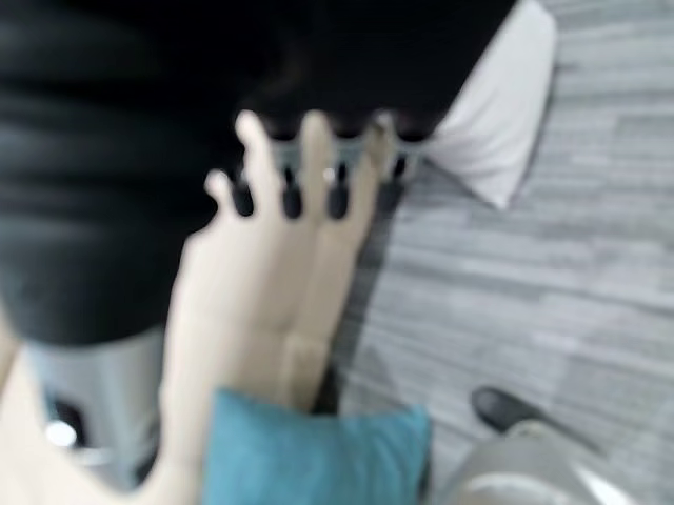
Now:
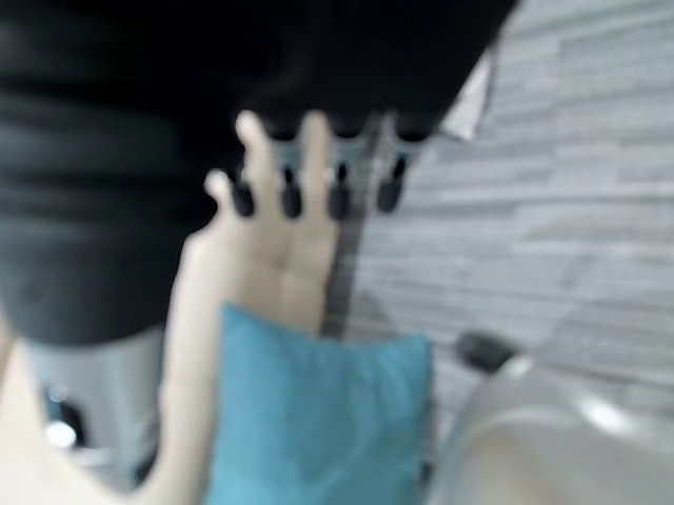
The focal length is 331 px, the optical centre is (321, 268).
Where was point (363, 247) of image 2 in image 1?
[375, 301]
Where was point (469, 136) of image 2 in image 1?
[502, 204]
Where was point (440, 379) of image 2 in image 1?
[437, 460]
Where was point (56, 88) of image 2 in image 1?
on the gripper
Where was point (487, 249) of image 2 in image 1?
[505, 333]
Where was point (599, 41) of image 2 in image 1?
[661, 124]
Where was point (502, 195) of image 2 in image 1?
[531, 276]
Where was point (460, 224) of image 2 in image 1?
[481, 299]
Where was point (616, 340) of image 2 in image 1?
[628, 462]
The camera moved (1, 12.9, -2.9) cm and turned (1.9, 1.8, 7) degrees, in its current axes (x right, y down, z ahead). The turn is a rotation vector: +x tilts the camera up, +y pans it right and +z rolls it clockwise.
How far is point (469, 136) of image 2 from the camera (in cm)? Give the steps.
In image 1: (502, 204)
Lens distortion: small
With the camera's turn undone = (502, 204) rotated by (-1.9, -1.8, -7) degrees = (479, 196)
Shift in y = 196 − 136 = 60 px
Pixels from centre = 196 − 268 = -72 px
Depth = (focal length × move down − pixels from centre × move ahead) / shift = (331 × 12.9 − (-72) × (-2.9)) / 60 = (4269.9 − 208.8) / 60 = 4061.1 / 60 = 67.7 cm
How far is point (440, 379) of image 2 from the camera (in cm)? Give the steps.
In image 1: (437, 460)
Lens distortion: small
With the camera's turn undone = (437, 460) rotated by (-1.9, -1.8, -7) degrees = (451, 457)
Shift in y = 457 − 379 = 78 px
Pixels from centre = 457 − 268 = 189 px
Depth = (focal length × move down − pixels from centre × move ahead) / shift = (331 × 12.9 − 189 × (-2.9)) / 78 = (4269.9 − (-548.1)) / 78 = 4818 / 78 = 61.8 cm
